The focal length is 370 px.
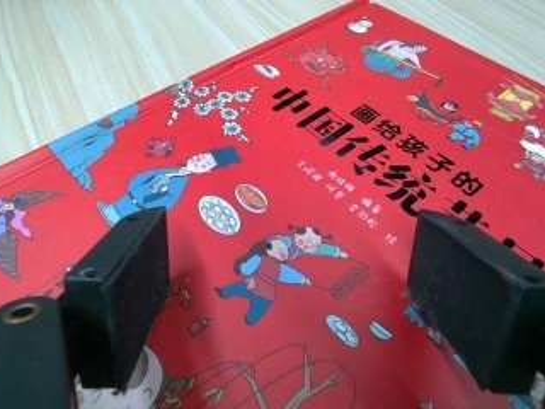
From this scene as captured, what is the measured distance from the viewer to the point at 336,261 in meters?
0.110

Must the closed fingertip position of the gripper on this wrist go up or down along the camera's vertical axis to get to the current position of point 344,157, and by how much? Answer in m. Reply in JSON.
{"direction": "up", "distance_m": 0.025}

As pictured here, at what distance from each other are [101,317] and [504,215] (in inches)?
4.76

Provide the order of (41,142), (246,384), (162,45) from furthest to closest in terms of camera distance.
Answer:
(162,45) → (41,142) → (246,384)

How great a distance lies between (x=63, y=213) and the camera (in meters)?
0.116

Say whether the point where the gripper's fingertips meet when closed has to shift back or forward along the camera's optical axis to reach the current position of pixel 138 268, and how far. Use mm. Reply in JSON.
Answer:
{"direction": "back", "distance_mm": 41}

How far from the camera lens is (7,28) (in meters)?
0.194

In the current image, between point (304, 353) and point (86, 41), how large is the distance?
189mm

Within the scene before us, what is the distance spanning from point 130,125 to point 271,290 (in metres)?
0.086

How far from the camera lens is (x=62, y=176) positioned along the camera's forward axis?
125 millimetres

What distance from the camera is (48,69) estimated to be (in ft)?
0.571

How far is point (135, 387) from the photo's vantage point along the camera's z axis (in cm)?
8.8

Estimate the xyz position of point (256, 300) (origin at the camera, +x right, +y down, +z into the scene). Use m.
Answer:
(-0.005, 0.027, 0.102)

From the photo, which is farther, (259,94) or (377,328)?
(259,94)

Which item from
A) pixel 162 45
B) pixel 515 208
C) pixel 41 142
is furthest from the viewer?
pixel 162 45

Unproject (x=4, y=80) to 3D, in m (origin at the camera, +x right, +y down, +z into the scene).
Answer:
(-0.128, -0.059, 0.168)

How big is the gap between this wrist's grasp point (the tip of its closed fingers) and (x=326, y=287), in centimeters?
2.1

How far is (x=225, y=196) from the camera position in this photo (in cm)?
12.2

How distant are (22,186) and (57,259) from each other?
0.114 ft

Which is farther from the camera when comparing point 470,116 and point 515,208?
point 470,116

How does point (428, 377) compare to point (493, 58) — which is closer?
point (428, 377)

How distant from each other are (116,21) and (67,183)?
0.124 metres

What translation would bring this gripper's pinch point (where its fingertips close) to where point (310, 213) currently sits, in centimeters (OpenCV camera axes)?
(0.9, -0.6, 0.7)

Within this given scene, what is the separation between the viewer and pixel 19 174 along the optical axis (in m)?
0.125

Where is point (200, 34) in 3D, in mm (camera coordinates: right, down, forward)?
(-39, -90, 195)

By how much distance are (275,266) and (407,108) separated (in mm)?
89

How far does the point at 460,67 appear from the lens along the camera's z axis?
168 millimetres
